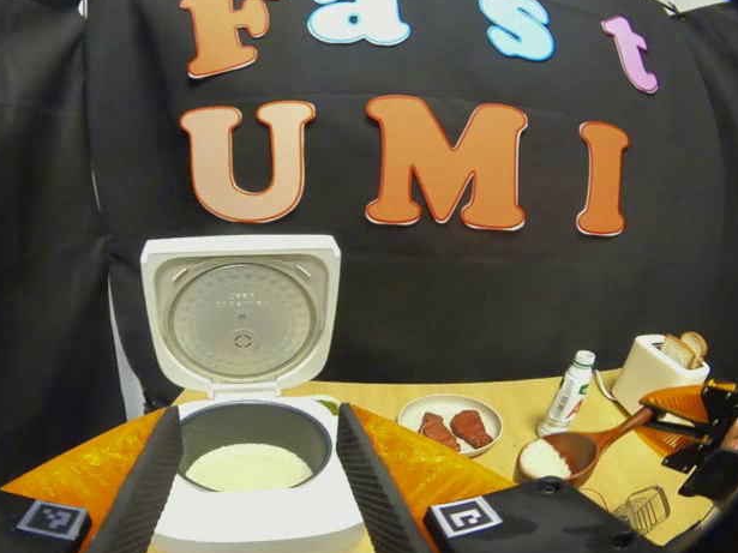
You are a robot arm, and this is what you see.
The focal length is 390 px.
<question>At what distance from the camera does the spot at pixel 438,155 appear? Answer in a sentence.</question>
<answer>The spot at pixel 438,155 is at a depth of 77.8 cm.</answer>
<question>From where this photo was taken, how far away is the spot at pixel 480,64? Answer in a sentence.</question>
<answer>The spot at pixel 480,64 sits 72.9 cm from the camera.</answer>
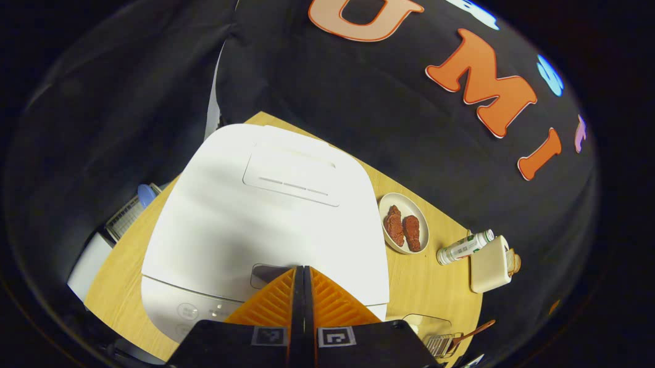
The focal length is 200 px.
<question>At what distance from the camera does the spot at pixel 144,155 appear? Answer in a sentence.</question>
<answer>The spot at pixel 144,155 is at a depth of 51.2 cm.</answer>
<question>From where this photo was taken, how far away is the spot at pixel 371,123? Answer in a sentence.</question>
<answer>The spot at pixel 371,123 sits 62.4 cm from the camera.</answer>
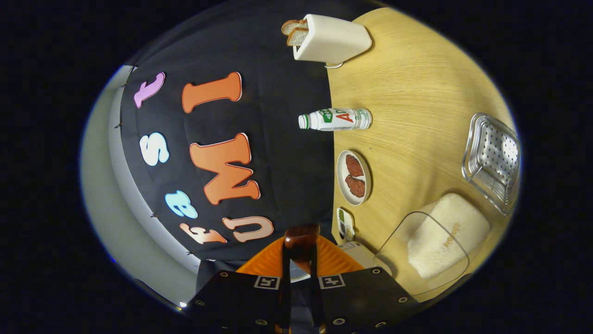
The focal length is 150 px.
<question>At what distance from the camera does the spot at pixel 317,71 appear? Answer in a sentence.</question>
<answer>The spot at pixel 317,71 is at a depth of 55.6 cm.</answer>
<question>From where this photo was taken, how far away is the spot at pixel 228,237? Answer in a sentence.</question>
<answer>The spot at pixel 228,237 sits 89.2 cm from the camera.</answer>
